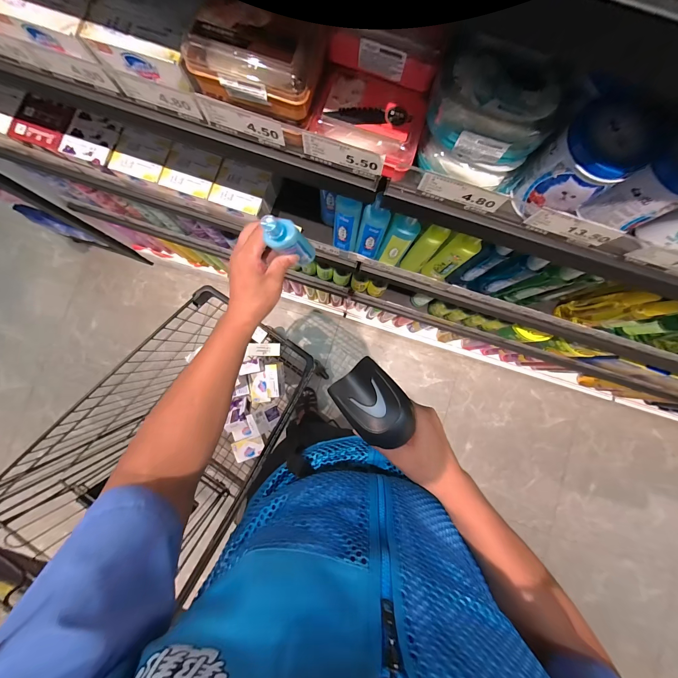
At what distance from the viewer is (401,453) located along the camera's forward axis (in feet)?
1.131

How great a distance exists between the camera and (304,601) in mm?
207

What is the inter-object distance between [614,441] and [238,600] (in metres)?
1.705

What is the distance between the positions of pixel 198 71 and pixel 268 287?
0.218 meters

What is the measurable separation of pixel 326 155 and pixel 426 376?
1.152 metres

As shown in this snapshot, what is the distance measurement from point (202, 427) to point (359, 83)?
1.380 ft

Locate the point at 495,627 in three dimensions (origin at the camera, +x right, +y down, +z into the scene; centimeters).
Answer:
(12.7, 23.4, 23.6)

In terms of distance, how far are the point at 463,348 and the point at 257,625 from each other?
3.752ft

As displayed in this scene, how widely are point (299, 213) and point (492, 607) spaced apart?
64.2 cm

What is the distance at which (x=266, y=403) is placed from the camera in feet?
2.996

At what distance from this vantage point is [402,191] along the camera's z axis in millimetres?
342

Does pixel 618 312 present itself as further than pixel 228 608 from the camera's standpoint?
Yes

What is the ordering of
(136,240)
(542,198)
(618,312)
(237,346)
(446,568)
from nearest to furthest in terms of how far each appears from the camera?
(446,568) < (542,198) < (237,346) < (618,312) < (136,240)

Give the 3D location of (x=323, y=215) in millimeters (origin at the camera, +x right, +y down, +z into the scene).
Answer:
(-30, -246, 581)

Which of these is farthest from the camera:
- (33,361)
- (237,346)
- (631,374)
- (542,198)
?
(33,361)

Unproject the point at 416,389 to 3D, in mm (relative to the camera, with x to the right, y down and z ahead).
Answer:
(325, 211, 1228)

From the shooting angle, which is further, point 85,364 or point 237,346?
point 85,364

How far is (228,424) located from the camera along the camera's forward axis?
0.824 m

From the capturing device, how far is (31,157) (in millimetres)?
602

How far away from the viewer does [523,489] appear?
1261mm

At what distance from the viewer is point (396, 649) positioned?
19.2 cm

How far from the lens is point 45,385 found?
1.261 metres

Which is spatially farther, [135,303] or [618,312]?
[135,303]
